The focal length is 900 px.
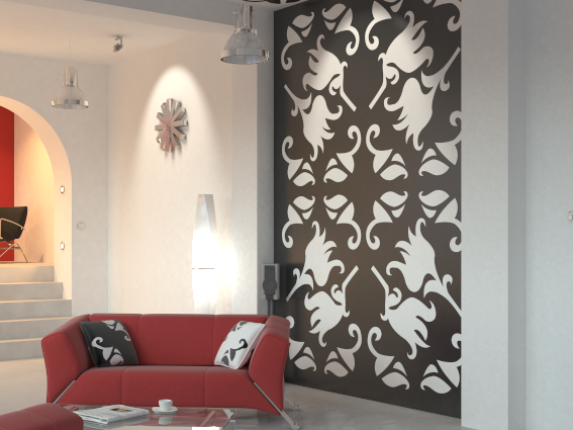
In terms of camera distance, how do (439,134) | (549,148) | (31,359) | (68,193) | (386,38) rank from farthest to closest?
(68,193) > (31,359) > (386,38) > (439,134) > (549,148)

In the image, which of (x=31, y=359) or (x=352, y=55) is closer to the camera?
(x=352, y=55)

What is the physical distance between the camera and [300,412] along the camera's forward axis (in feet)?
22.8

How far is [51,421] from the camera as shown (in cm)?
333

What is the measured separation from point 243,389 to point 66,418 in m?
2.92

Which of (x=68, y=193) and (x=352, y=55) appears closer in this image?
(x=352, y=55)

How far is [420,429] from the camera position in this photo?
6380 mm

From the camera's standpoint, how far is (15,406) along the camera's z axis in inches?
277

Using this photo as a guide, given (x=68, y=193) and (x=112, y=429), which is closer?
(x=112, y=429)

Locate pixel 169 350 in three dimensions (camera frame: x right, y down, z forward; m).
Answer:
(-0.91, 1.05, 6.91)

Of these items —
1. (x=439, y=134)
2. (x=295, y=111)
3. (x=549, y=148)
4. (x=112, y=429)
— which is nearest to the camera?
(x=112, y=429)

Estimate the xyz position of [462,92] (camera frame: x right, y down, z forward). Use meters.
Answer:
(1.26, -0.88, 6.57)

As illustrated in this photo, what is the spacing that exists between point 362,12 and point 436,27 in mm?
850

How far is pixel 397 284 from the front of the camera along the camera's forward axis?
7291 millimetres

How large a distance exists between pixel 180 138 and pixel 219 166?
0.74 metres

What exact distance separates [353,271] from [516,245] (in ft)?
5.70

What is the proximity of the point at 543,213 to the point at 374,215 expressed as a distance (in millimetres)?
1604

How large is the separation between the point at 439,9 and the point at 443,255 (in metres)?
1.88

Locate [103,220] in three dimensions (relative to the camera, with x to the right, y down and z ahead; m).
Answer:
(-2.28, 0.06, 11.03)

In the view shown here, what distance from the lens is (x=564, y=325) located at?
612cm

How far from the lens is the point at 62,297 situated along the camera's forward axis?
1092 centimetres

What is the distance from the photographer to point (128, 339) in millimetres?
6834

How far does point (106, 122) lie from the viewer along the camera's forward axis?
11092 millimetres
